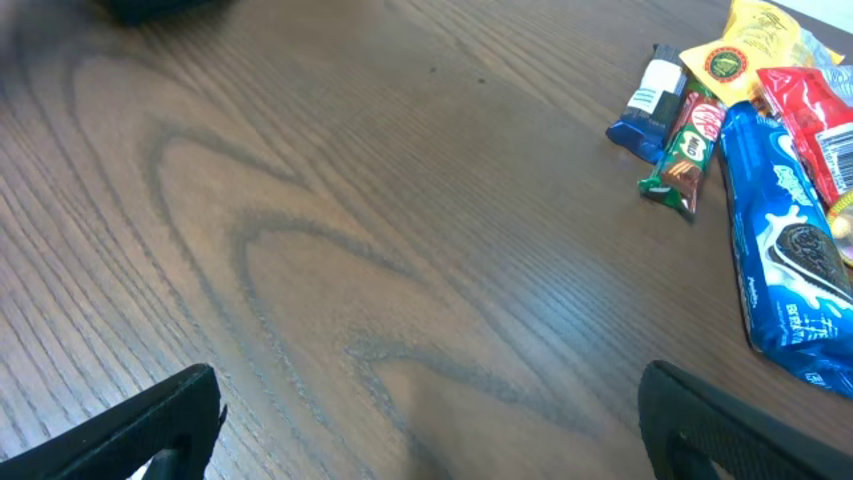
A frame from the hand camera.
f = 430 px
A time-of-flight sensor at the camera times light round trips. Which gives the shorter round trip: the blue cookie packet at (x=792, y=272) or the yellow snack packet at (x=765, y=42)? the blue cookie packet
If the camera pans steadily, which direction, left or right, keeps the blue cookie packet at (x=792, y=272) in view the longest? right
